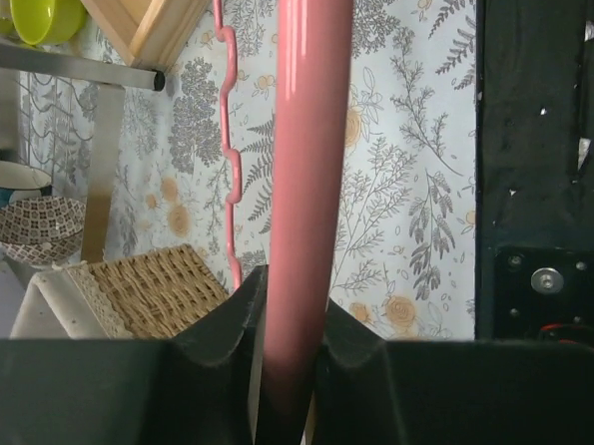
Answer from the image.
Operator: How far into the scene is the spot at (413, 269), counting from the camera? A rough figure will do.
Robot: About 13 inches
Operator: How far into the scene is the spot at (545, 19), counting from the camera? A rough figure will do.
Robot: About 11 inches
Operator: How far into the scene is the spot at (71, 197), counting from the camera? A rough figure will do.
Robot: About 23 inches
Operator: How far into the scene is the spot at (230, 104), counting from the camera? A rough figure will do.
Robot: About 17 inches
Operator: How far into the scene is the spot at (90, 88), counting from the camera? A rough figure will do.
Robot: About 21 inches
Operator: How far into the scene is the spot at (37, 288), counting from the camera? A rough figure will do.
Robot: About 13 inches
